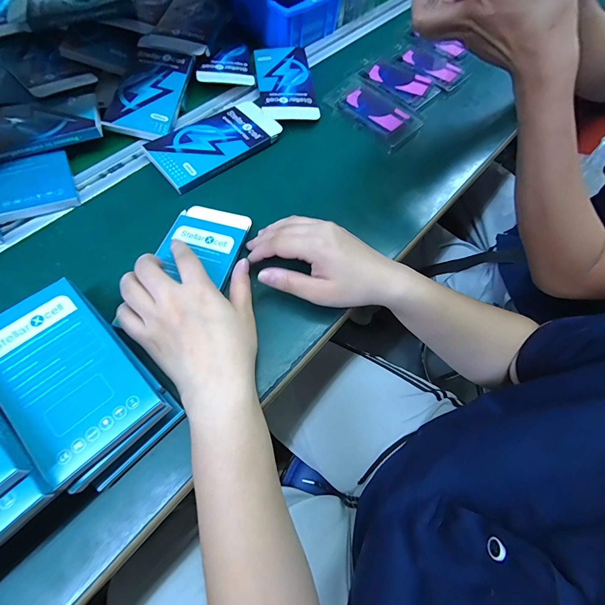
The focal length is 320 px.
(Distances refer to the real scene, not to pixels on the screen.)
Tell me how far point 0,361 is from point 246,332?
0.568 feet

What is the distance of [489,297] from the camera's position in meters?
0.565

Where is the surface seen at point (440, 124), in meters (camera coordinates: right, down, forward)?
(0.212, -0.274, 0.491)

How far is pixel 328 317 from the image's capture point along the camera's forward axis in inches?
12.46

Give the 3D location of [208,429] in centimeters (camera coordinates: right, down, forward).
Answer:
(-6.6, 9.0, 22.6)

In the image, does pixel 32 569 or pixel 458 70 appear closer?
pixel 32 569

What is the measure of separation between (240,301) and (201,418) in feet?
0.331

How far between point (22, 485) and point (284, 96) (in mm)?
481

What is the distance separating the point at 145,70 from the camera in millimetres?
411

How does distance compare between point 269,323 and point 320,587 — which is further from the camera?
point 320,587

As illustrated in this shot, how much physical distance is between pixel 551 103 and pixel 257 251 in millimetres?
299

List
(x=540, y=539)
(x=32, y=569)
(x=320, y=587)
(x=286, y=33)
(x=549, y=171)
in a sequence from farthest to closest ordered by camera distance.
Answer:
(x=286, y=33) → (x=320, y=587) → (x=549, y=171) → (x=32, y=569) → (x=540, y=539)

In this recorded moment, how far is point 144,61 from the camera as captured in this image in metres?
0.418

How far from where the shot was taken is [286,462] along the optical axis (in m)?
0.662

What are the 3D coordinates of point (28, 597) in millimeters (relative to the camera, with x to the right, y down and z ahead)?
(-183, 198, 214)

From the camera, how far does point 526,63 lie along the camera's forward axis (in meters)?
0.280

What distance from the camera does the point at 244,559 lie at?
21.6cm

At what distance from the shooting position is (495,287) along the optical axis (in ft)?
1.878

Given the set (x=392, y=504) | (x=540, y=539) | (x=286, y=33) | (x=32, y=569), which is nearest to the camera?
(x=540, y=539)

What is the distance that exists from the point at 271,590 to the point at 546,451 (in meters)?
0.207

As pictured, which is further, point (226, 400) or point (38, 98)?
point (38, 98)

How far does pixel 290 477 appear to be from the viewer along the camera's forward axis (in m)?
0.546

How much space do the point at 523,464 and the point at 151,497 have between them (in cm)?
27.1
